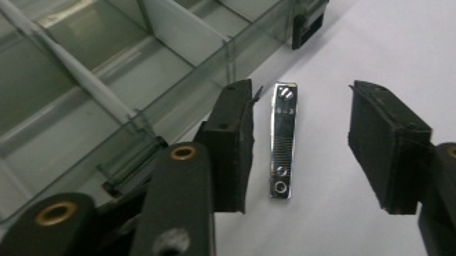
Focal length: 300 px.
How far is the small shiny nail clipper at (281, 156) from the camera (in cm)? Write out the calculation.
Real span ≈ 5.6 cm
Edges: (279, 197), (285, 83)
Span in the image = √((285 − 279)² + (197 − 83)²) = 114 px
Depth = focal length × real span / span in the image = 300 × 5.6 / 114 = 14.7 cm
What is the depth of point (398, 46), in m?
0.193
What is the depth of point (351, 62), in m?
0.183
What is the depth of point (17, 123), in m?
0.143
